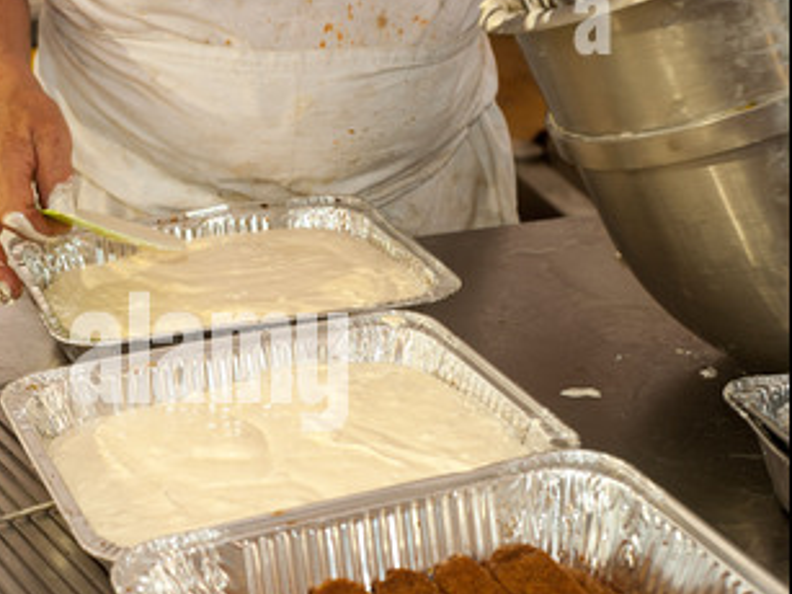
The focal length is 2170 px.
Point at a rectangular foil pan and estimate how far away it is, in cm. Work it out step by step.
Location: (246, 362)
Edges: (3, 409), (571, 430)
Span in pixels = √((571 - 3)² + (430 - 409)²) = 568 px
Actual span ≈ 30.9 cm
Distance = focal length · actual span / span in pixels = 2170 · 30.9 / 568 = 118.1 cm
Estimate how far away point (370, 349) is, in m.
1.217
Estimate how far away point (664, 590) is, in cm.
99.7
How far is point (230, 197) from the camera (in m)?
1.452
